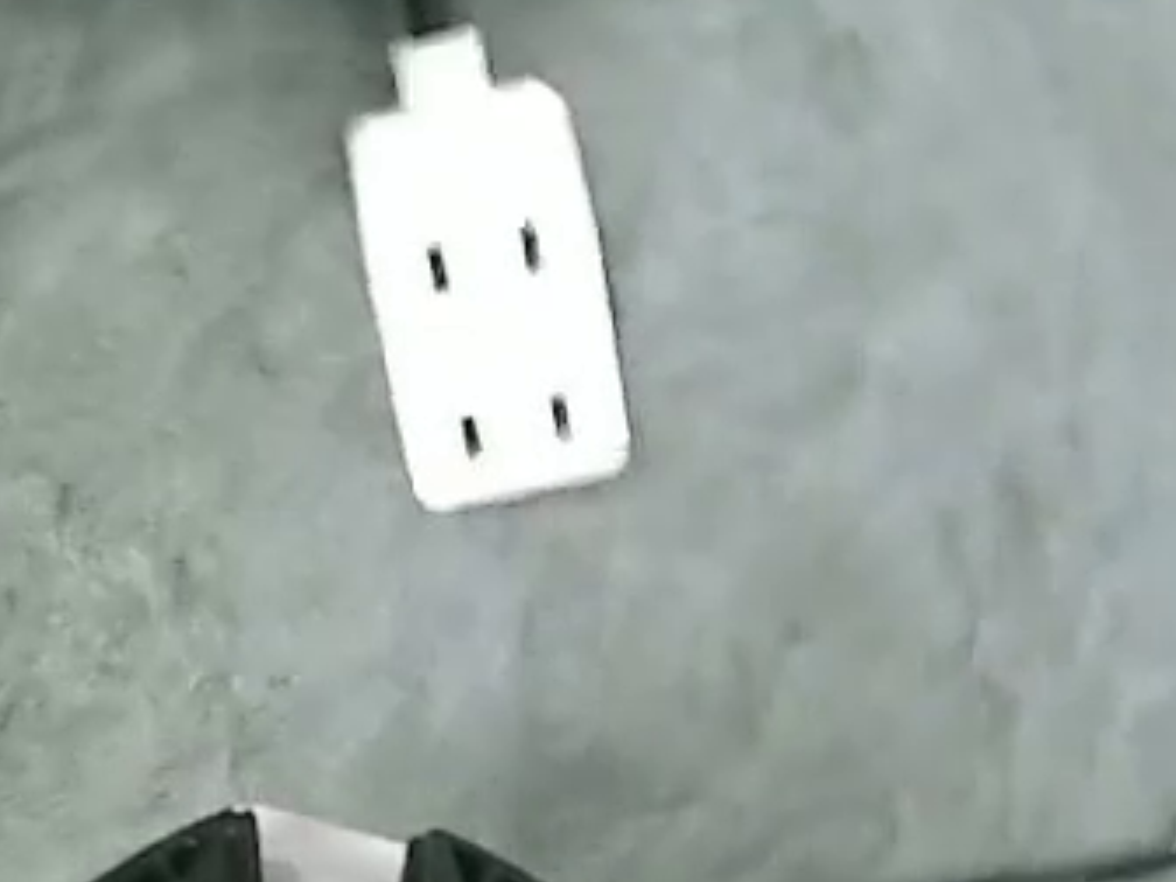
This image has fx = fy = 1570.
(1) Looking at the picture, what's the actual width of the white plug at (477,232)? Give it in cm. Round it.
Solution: 3 cm, roughly.
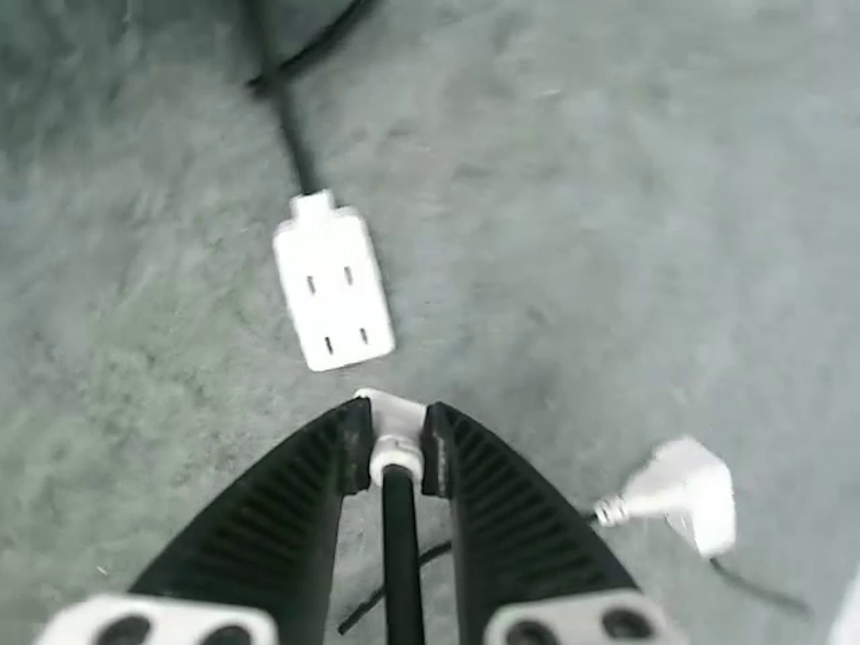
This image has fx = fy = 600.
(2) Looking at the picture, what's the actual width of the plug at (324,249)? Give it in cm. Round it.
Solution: 3 cm, roughly.
